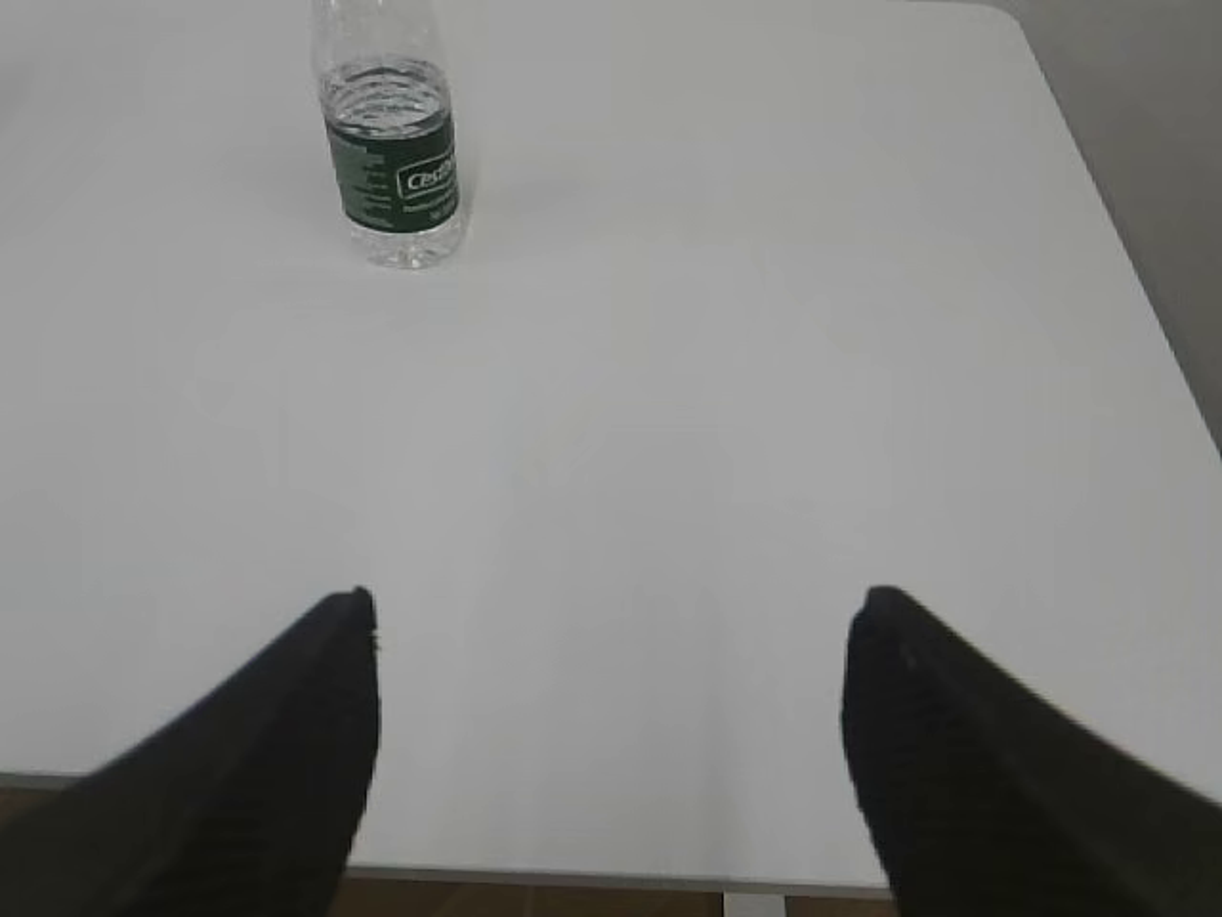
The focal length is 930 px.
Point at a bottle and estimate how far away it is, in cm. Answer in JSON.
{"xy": [392, 140], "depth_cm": 42.7}
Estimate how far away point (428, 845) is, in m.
0.311
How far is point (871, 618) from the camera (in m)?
0.109
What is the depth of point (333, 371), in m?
0.442
